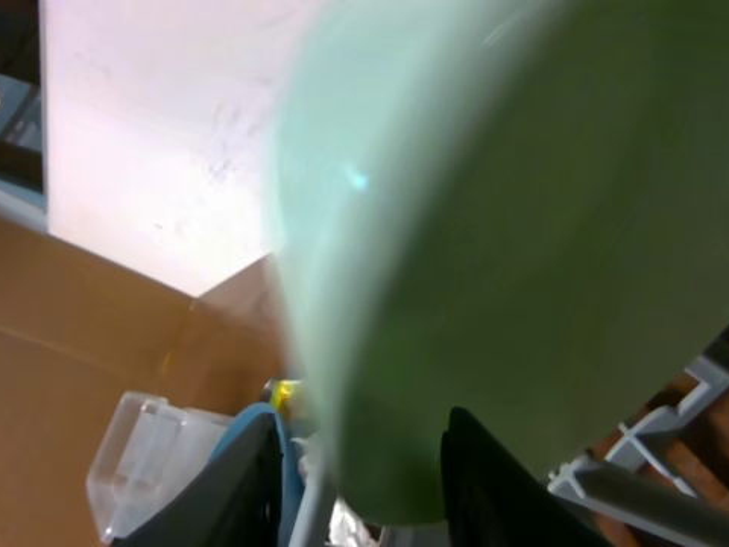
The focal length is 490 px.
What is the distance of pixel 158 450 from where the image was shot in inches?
28.67

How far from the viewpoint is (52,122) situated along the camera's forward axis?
62.7cm

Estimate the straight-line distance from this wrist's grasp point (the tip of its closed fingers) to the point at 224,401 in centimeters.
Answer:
61.3

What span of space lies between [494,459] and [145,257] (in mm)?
1072

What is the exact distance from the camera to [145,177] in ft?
2.256

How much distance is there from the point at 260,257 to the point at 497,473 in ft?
2.588

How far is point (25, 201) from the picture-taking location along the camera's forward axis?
1.036 metres

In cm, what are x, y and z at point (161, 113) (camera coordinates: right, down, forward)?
(-22.3, -17.7, 53.5)

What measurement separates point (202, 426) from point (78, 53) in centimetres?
48.1

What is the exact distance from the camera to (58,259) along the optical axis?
105.1 cm

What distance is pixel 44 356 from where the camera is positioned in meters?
1.001

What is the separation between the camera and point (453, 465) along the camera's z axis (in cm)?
8.1

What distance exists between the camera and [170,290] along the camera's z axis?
1.160m

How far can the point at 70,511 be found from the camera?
977 millimetres

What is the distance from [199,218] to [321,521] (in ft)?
2.104

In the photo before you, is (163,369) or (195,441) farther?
(163,369)

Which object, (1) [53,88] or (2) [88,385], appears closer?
(1) [53,88]

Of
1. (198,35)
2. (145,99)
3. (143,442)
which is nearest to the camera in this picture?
(198,35)

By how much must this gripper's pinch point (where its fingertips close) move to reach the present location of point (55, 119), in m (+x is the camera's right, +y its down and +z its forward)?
(-0.396, -0.233, 0.525)

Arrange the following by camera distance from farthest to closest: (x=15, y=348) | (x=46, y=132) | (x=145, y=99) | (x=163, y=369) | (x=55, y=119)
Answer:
1. (x=163, y=369)
2. (x=15, y=348)
3. (x=46, y=132)
4. (x=55, y=119)
5. (x=145, y=99)

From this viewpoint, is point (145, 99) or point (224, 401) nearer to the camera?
point (145, 99)

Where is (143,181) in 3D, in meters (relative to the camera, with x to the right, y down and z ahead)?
(-0.320, -0.134, 0.705)

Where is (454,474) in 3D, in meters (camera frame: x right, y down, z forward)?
(0.015, 0.033, 0.080)

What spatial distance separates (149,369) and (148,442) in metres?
0.414

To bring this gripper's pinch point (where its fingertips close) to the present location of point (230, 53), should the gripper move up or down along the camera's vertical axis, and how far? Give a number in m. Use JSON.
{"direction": "up", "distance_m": 0.225}

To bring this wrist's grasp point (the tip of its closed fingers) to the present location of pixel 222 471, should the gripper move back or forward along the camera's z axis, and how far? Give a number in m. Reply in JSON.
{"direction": "back", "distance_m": 0.026}

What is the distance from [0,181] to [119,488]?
0.714m
